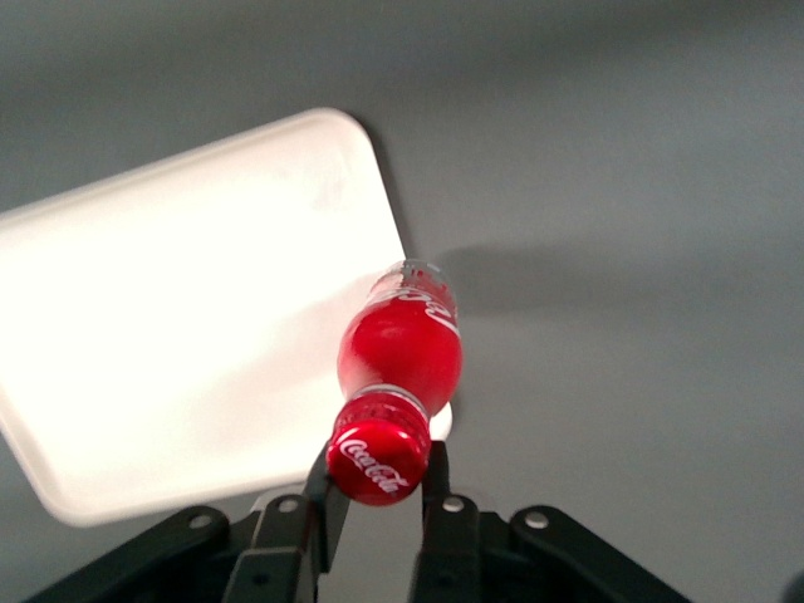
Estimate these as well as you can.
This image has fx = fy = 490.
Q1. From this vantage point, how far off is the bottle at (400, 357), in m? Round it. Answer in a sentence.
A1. The bottle at (400, 357) lies at roughly 0.17 metres from the camera.

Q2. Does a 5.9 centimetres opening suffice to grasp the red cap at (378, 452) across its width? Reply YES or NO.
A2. YES

